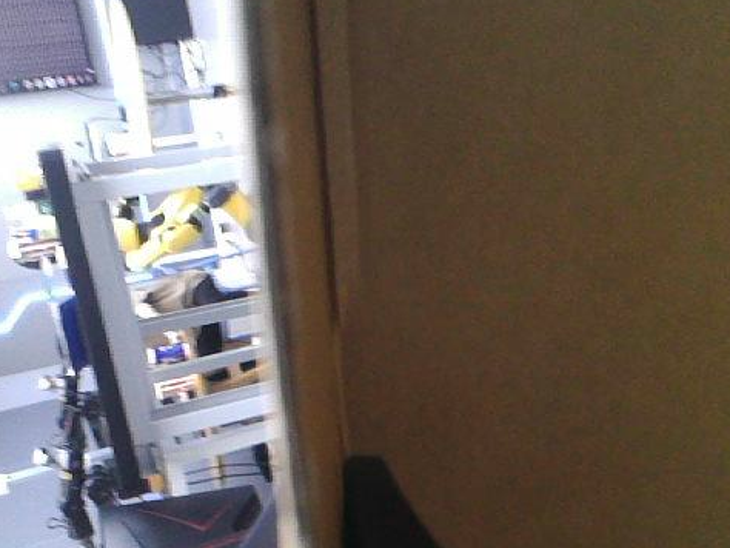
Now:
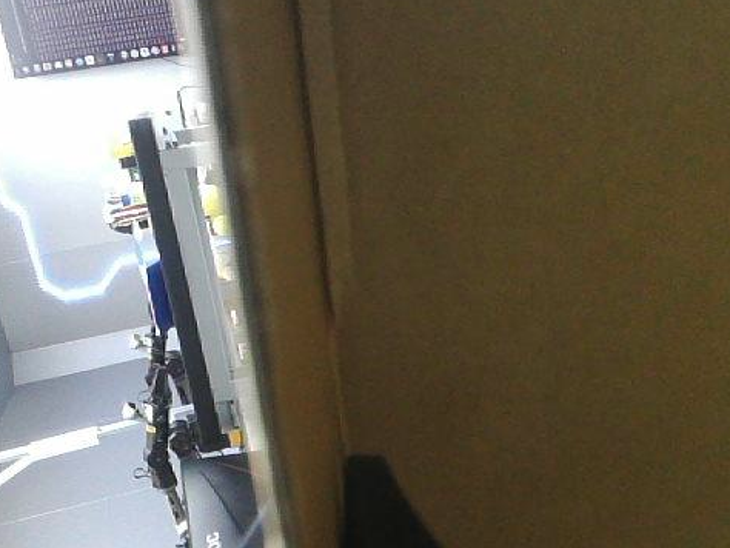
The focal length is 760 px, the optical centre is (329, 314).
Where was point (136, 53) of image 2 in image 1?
[41, 83]
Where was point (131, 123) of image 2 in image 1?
[41, 154]
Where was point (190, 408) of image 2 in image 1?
[107, 452]
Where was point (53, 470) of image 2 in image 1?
out of view
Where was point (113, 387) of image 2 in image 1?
[21, 431]
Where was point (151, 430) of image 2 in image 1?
[66, 476]
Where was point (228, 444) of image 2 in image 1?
[149, 489]
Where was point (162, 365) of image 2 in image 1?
[76, 407]
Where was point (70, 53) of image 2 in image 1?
out of view
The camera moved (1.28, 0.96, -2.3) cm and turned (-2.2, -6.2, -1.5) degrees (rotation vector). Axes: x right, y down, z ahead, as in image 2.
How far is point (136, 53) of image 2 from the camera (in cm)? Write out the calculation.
In image 1: (41, 83)
Lens distortion: small
Corrected for the turn = (41, 83) rotated by (2.2, 6.2, 1.5) degrees = (135, 53)
Disparity in x = 135 - 136 = -1 px, too small to triangulate
Estimated depth ≈ 440.1 cm
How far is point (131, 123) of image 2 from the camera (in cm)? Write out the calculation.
In image 1: (41, 154)
Lens distortion: small
Corrected for the turn = (41, 154) rotated by (2.2, 6.2, 1.5) degrees = (134, 123)
Disparity in x = 134 - 131 = 3 px, too small to triangulate
Estimated depth ≈ 148.0 cm
